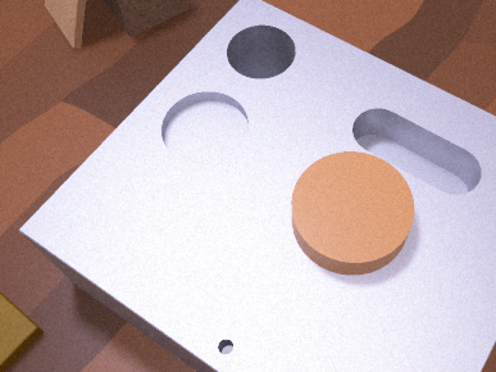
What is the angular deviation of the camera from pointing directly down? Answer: 28 deg.
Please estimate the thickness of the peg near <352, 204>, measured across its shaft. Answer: 2 in.
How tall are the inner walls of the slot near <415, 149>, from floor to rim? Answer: 1 in.
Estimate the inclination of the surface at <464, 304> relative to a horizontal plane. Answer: 0 deg.
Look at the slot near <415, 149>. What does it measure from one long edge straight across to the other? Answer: 1 in.
